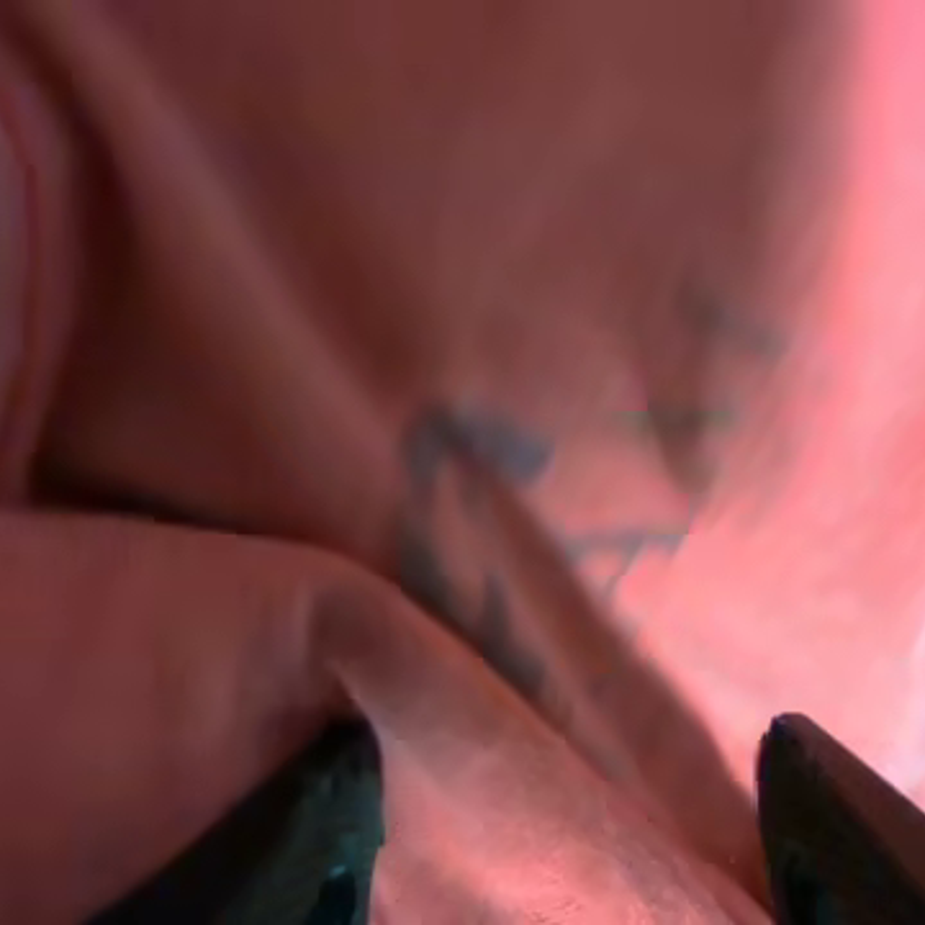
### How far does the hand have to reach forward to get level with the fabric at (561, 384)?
3 cm ahead.

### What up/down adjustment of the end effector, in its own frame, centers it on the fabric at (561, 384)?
Shift 3 cm up.

